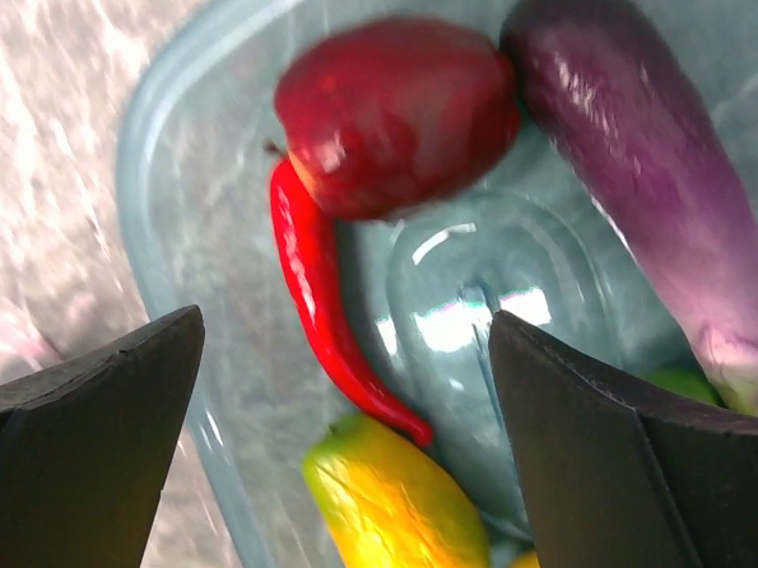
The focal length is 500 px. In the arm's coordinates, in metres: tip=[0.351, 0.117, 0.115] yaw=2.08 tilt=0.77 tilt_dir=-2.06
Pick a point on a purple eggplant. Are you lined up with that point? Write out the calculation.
Purple eggplant: at (607, 87)
Going straight down, the gripper lands at: (452, 251)
Offset right in the image ≈ 0.062 m
Offset up in the image ≈ 0.068 m
Image right, in the arm's axes = (cos(yaw), sin(yaw)) = (cos(2.08), sin(2.08)) = (-0.487, 0.873)
Image up, in the arm's axes = (-sin(yaw), cos(yaw)) = (-0.873, -0.487)
Move = offset right × image right + offset up × image up = 0.062 × (-0.487, 0.873) + 0.068 × (-0.873, -0.487) = (-0.090, 0.021) m
Target = tip + move = (0.351, 0.117) + (-0.090, 0.021) = (0.261, 0.138) m
Distance to move = √((-0.090)² + 0.021²) = 0.092 m
Lined up (within 0.02 m)? 0.092 ≥ 0.02, so no
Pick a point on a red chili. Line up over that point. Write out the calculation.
Red chili: at (303, 227)
Going straight down, the gripper lands at: (452, 251)
Offset right in the image ≈ -0.061 m
Offset up in the image ≈ 0.011 m
Image right, in the arm's axes = (cos(yaw), sin(yaw)) = (cos(2.08), sin(2.08)) = (-0.487, 0.873)
Image up, in the arm's axes = (-sin(yaw), cos(yaw)) = (-0.873, -0.487)
Move = offset right × image right + offset up × image up = -0.061 × (-0.487, 0.873) + 0.011 × (-0.873, -0.487) = (0.020, -0.059) m
Target = tip + move = (0.351, 0.117) + (0.020, -0.059) = (0.371, 0.058) m
Distance to move = √(0.020² + (-0.059)²) = 0.062 m
Lined up to begin with (within 0.02 m)? 0.062 ≥ 0.02, so no
